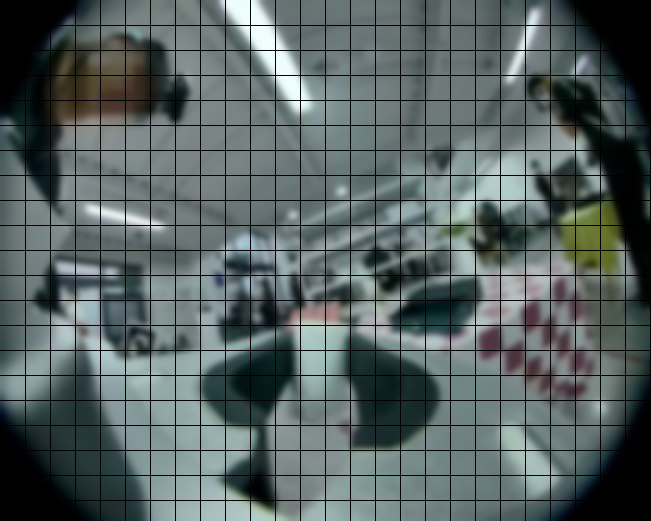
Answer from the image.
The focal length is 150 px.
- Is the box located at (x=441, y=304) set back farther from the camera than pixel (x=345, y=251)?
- No
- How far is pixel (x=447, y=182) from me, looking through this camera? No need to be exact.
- 3.9 m
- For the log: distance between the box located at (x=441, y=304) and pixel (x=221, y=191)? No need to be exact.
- 2.9 m
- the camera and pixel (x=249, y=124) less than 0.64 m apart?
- No
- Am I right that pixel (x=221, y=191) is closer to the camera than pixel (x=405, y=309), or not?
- No
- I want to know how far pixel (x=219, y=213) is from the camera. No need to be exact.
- 2.5 m
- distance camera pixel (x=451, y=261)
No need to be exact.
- 1.8 m
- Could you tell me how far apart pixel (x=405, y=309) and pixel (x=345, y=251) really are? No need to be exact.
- 1.8 m
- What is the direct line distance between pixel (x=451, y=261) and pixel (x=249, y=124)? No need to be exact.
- 3.0 m
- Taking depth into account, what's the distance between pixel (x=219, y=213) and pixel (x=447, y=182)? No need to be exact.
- 6.4 m
